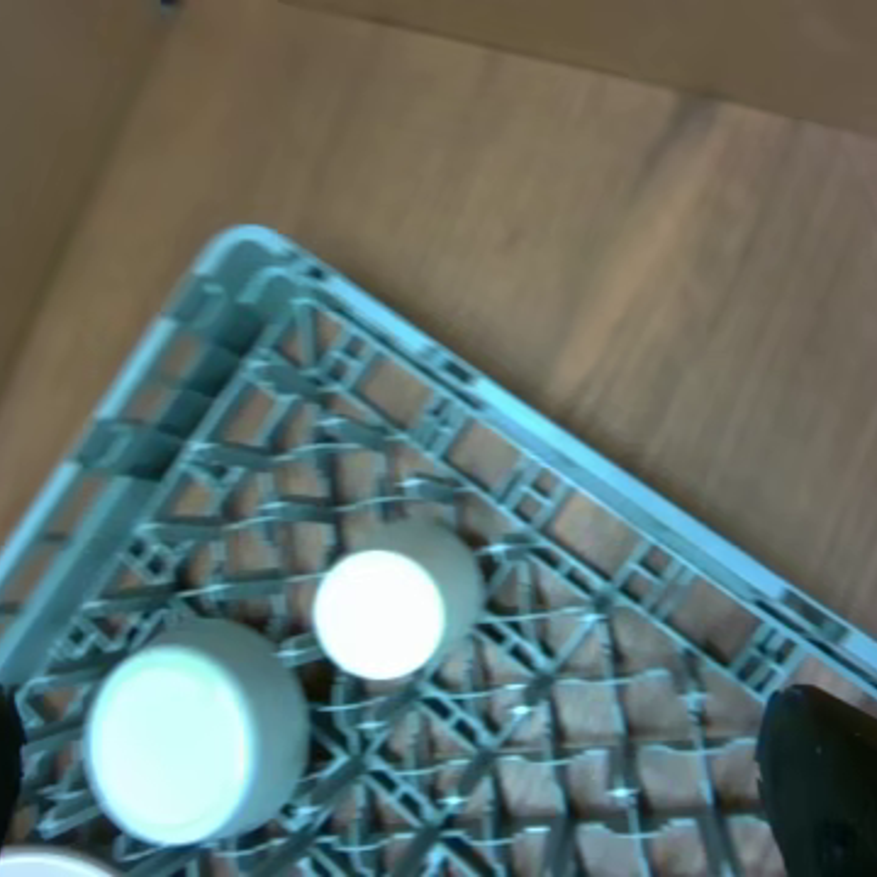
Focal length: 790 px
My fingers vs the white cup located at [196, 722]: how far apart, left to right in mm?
I'd say 98 millimeters to the left.

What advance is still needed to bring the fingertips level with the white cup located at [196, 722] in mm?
229 millimeters in the pointing direction.

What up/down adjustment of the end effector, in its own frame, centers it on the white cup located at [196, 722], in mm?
The gripper should go 225 millimeters down.

